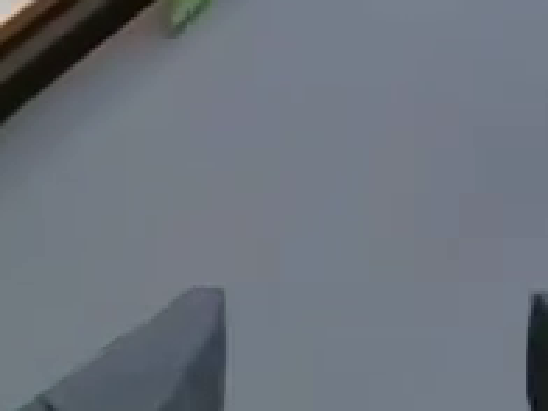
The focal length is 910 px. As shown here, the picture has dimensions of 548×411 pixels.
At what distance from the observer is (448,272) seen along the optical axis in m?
0.302

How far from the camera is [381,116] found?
333mm

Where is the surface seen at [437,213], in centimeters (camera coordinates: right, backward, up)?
(5.7, -31.3, -0.3)

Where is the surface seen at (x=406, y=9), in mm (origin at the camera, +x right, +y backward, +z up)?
(54, -361, 79)

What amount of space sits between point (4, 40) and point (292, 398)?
15.9 cm

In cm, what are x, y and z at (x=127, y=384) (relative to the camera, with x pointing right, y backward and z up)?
(-1.2, -7.8, -1.5)

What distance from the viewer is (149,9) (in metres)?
0.351

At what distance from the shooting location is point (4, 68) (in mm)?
313

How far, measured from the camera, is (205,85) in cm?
33.4

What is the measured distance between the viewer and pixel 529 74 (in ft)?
1.144

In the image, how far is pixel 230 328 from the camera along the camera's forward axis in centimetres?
28.6

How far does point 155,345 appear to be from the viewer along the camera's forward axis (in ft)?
0.286

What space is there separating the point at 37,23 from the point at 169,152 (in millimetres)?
67

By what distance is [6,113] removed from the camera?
31.9 centimetres

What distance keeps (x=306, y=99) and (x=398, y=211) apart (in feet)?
0.184
